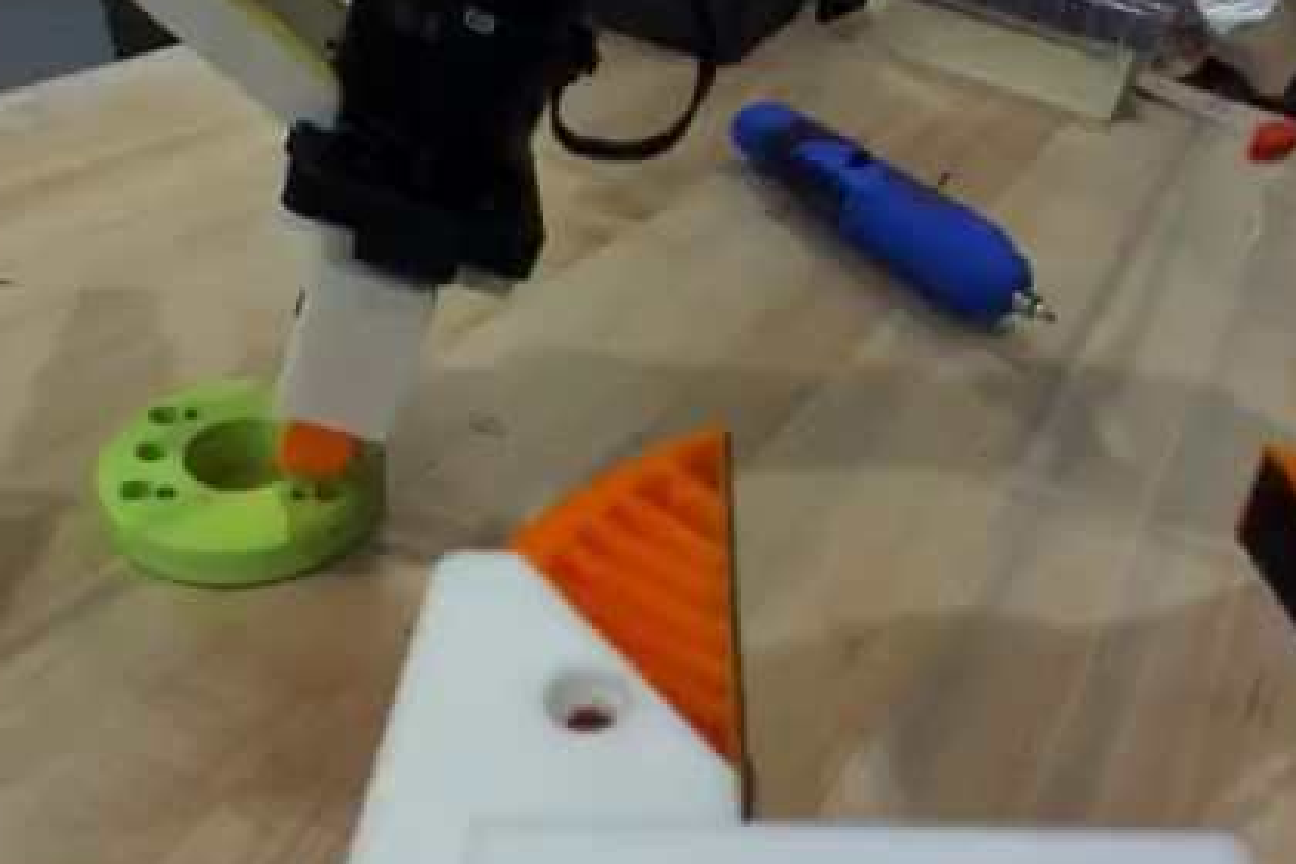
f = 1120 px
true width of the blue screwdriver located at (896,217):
4.3 centimeters
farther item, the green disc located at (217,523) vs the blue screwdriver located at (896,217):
the blue screwdriver
